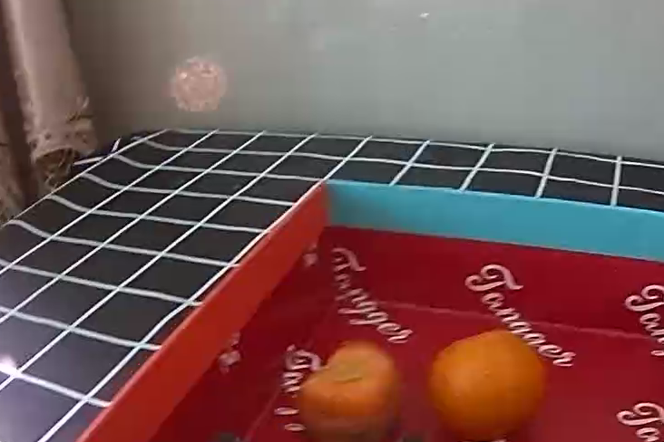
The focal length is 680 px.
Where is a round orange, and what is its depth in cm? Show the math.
Pixel: (484, 383)
Edges: (439, 415), (536, 353)
Size in the image = √((536 − 439)² + (415 − 353)²) = 115 px
True size ≈ 3.8 cm
Distance = focal length × true size ÷ size in the image = 680 × 3.8 ÷ 115 = 22.5 cm
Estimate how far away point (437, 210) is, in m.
0.271
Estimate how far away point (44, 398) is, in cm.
26.8
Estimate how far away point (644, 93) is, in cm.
42.1
